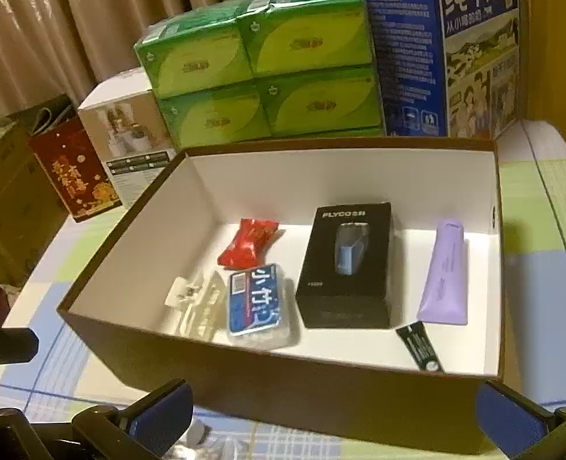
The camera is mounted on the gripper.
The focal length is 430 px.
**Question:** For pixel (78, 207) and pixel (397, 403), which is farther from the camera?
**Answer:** pixel (78, 207)

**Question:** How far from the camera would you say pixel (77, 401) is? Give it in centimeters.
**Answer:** 39 cm

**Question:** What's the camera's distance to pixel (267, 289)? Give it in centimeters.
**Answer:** 40 cm

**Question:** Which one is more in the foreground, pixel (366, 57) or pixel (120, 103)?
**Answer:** pixel (366, 57)

